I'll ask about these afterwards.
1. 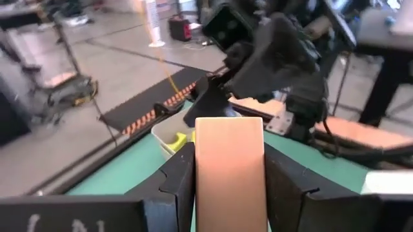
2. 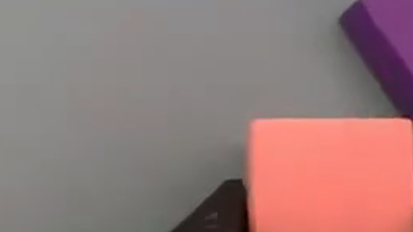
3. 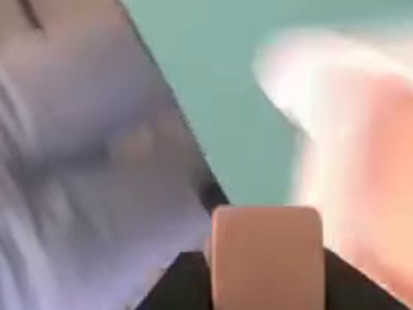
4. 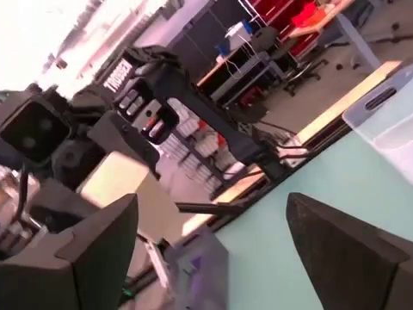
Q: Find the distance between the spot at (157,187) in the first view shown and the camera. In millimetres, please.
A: The spot at (157,187) in the first view shown appears at a camera distance of 62 millimeters.
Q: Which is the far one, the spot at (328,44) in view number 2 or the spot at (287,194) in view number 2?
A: Of the spot at (328,44) in view number 2 and the spot at (287,194) in view number 2, the more distant from the viewpoint is the spot at (328,44) in view number 2.
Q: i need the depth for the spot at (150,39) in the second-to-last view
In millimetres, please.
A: The spot at (150,39) in the second-to-last view appears at a camera distance of 376 millimeters.
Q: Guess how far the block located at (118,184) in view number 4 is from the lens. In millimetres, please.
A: The range from the camera to the block located at (118,184) in view number 4 is 157 millimeters.
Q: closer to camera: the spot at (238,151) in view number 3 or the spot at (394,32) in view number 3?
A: Of the spot at (238,151) in view number 3 and the spot at (394,32) in view number 3, the shallower in depth is the spot at (394,32) in view number 3.
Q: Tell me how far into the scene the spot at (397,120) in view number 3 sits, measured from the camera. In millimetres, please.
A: Measured from the camera, the spot at (397,120) in view number 3 is 202 millimeters away.
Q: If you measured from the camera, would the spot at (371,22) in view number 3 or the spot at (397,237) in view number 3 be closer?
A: Comparing the spot at (371,22) in view number 3 with the spot at (397,237) in view number 3, the nearer to the camera is the spot at (397,237) in view number 3.
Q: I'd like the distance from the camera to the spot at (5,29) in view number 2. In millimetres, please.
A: The range from the camera to the spot at (5,29) in view number 2 is 110 millimeters.
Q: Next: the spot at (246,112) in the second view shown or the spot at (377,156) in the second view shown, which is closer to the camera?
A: Of the spot at (246,112) in the second view shown and the spot at (377,156) in the second view shown, the one in front from the camera's view is the spot at (377,156) in the second view shown.
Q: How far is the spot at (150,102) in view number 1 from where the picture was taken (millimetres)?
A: As far as I can tell, the spot at (150,102) in view number 1 is 2342 millimeters from the camera.
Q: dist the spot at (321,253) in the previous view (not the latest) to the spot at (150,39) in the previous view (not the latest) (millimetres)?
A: The spot at (321,253) in the previous view (not the latest) and the spot at (150,39) in the previous view (not the latest) sit about 305 millimeters from each other.
